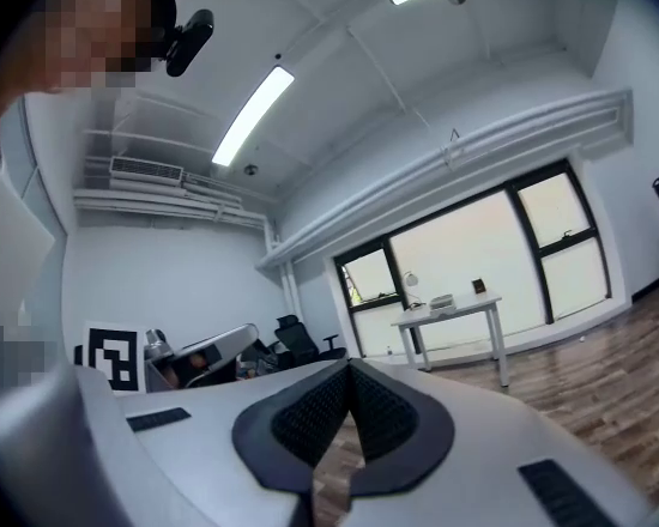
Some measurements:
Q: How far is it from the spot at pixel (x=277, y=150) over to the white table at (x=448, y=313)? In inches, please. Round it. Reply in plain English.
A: The distance from the spot at pixel (x=277, y=150) to the white table at (x=448, y=313) is 112in.
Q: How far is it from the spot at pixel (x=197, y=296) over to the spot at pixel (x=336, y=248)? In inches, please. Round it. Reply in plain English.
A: The distance from the spot at pixel (x=197, y=296) to the spot at pixel (x=336, y=248) is 82in.
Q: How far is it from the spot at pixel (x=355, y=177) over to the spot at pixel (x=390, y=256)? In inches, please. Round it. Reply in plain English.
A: The distance from the spot at pixel (x=355, y=177) to the spot at pixel (x=390, y=256) is 46in.
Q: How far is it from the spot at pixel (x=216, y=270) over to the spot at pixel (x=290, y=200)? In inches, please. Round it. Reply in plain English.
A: The distance from the spot at pixel (x=216, y=270) to the spot at pixel (x=290, y=200) is 65in.
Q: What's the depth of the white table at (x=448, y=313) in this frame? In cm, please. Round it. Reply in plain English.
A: From the lens, the white table at (x=448, y=313) is about 104cm away.
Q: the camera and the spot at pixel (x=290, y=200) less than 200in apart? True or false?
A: True
